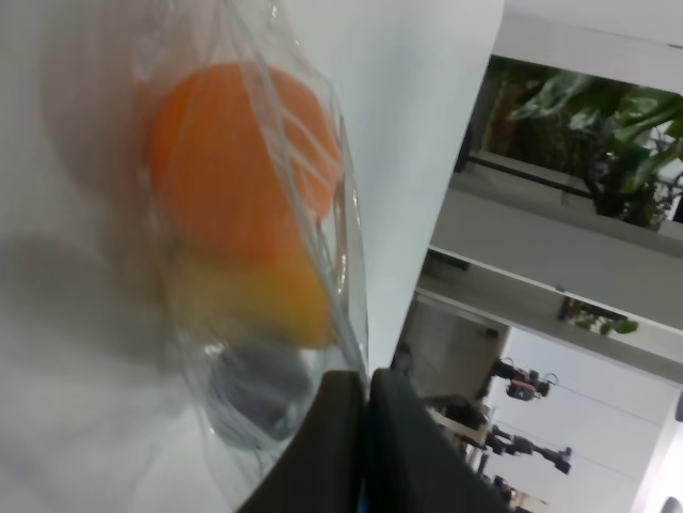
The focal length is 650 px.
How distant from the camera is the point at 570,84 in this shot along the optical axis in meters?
1.52

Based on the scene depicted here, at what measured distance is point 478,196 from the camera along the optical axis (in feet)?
12.11

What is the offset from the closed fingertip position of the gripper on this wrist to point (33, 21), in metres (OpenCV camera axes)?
(-0.102, -0.105, 0.080)

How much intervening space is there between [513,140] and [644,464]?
7.707ft

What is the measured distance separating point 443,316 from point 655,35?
3.85 meters

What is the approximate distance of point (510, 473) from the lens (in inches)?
174.38

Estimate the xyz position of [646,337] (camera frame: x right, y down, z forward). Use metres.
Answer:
(2.130, 0.546, 4.670)

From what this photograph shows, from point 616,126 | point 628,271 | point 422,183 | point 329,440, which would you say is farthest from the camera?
point 628,271

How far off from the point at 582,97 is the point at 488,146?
9.030 feet

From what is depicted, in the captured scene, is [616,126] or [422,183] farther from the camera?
[616,126]

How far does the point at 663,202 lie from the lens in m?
3.87

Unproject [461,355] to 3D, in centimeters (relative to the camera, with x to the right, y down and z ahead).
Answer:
(79.4, 66.5, 455.8)

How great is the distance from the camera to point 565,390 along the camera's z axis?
4515 mm

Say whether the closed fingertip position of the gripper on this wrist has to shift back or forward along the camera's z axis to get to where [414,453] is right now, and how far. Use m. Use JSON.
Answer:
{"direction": "back", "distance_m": 0.033}

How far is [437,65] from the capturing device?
0.66 metres

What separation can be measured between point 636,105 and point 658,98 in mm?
52

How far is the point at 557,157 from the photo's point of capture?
435.8cm

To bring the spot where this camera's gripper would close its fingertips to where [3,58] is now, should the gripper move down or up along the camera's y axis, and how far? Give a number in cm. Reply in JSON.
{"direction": "up", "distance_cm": 9.2}

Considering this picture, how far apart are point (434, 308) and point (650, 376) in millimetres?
1520

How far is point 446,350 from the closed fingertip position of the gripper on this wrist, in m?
4.54

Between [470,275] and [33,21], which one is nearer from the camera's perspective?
[33,21]

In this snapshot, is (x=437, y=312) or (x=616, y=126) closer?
(x=616, y=126)

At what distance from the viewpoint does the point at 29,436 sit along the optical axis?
0.27 m

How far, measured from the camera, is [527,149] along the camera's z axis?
14.344 ft

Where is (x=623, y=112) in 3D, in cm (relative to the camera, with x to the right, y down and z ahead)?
(67.3, -36.2, 159.6)

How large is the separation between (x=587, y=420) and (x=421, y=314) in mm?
1334

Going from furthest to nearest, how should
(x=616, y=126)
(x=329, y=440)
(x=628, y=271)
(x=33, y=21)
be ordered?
(x=628, y=271), (x=616, y=126), (x=33, y=21), (x=329, y=440)
